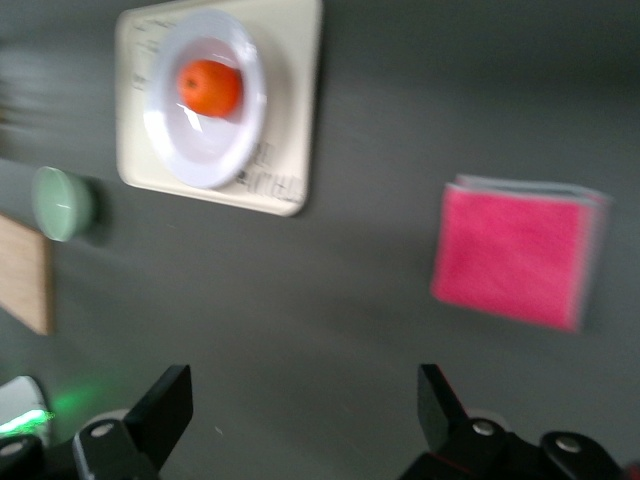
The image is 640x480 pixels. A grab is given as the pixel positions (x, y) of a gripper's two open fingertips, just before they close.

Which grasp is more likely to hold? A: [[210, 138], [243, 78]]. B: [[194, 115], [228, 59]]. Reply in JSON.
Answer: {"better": "B", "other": "slips"}

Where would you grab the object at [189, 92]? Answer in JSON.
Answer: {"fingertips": [[207, 125], [219, 53]]}

